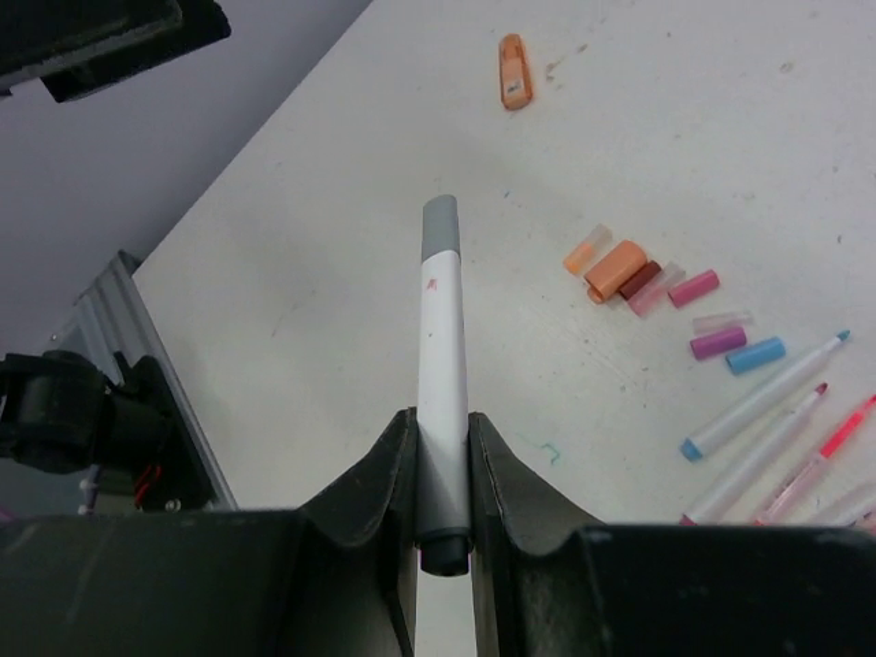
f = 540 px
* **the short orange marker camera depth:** 47 centimeters
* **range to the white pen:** 14 centimeters
